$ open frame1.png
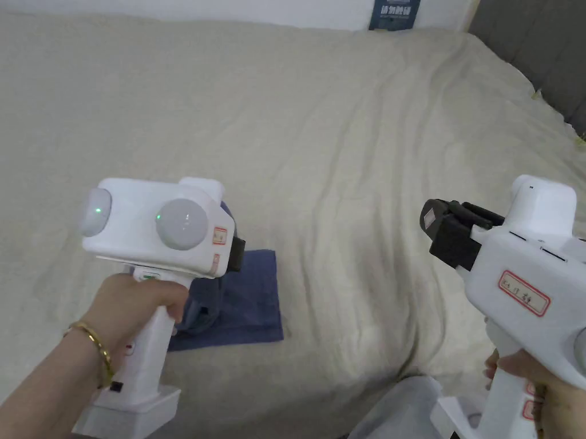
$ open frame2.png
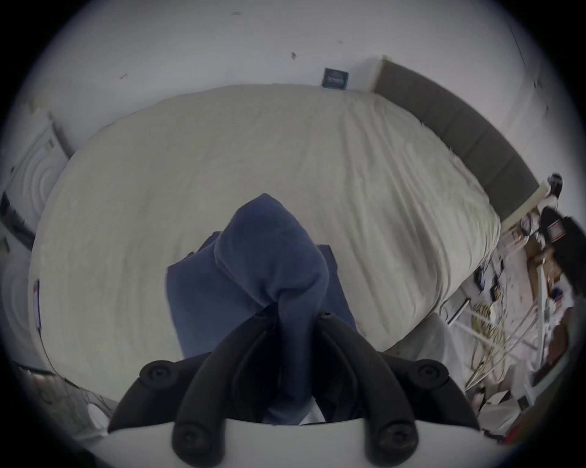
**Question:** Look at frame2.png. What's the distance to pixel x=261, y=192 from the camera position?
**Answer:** Maybe 0.297 m.

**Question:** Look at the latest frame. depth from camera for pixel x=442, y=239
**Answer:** Close to 0.304 m.

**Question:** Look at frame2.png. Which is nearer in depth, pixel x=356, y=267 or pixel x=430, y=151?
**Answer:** That's pixel x=356, y=267.

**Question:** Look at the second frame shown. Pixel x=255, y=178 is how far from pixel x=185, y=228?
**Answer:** approx 0.155 m

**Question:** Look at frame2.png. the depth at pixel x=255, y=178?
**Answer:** About 0.310 m from the camera.

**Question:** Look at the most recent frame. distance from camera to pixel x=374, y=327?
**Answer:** Looks like 0.219 m.

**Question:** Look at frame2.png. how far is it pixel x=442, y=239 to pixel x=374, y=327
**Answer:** They're about 0.273 m apart.

